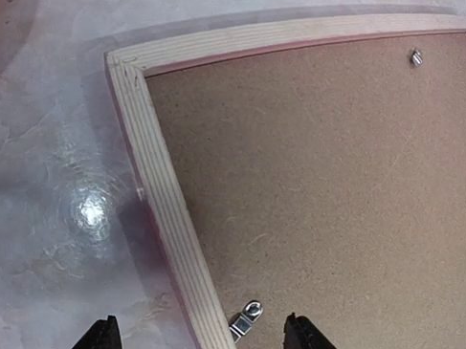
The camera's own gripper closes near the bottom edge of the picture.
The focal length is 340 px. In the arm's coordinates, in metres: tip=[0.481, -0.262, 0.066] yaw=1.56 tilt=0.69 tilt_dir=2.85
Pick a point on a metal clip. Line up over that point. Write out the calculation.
Metal clip: at (244, 320)
Going straight down, the gripper lands at: (180, 311)
Offset right in the picture ≈ 0.029 m
Offset up in the picture ≈ -0.009 m
Picture right, in the arm's axes = (cos(yaw), sin(yaw)) = (cos(1.56), sin(1.56)) = (0.011, 1.000)
Picture up, in the arm's axes = (-sin(yaw), cos(yaw)) = (-1.000, 0.011)
Move = offset right * picture right + offset up * picture up = 0.029 * (0.011, 1.000) + (-0.009) * (-1.000, 0.011) = (0.009, 0.029) m
New position = tip + move = (0.481, -0.262) + (0.009, 0.029) = (0.490, -0.233) m
Distance to move = sqrt(0.009^2 + 0.029^2) = 0.030 m
Lined up before moving (within 0.02 m)? 0.030 >= 0.02, so no
